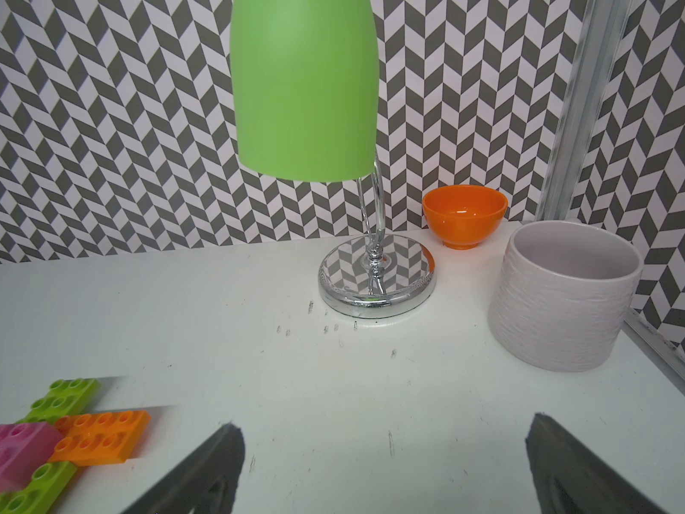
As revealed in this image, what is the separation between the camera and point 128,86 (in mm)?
394

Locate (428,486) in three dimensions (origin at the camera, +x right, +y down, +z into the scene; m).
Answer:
(0.055, 0.137, 0.179)

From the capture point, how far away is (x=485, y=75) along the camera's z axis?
37.2 cm

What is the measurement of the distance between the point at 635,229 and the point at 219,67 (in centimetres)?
53.5

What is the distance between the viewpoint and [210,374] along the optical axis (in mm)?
273

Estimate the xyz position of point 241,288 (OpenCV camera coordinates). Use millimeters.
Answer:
(-132, 39, 384)

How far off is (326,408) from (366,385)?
0.127ft

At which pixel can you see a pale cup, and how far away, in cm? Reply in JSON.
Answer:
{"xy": [566, 294], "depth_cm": 19.8}

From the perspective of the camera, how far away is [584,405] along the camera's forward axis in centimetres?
21.1

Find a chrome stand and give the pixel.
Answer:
(376, 285)

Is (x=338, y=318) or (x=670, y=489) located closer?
(x=670, y=489)

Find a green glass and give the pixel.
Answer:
(303,89)

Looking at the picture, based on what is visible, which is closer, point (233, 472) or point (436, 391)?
point (233, 472)

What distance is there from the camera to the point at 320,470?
194 mm

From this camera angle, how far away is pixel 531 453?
0.087 meters

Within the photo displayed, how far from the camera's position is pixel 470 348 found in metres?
0.265

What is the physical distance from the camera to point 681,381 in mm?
226

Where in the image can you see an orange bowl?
[464, 215]

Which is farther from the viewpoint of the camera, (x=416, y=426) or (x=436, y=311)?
(x=436, y=311)

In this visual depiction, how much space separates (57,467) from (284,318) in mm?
193

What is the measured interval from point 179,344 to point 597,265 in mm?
416
